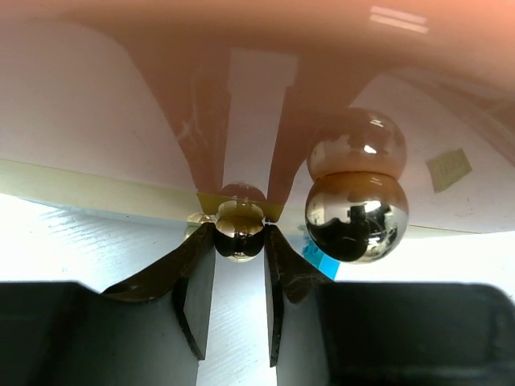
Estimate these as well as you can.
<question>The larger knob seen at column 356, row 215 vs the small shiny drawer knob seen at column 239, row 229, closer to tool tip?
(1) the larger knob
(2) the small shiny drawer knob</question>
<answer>(2) the small shiny drawer knob</answer>
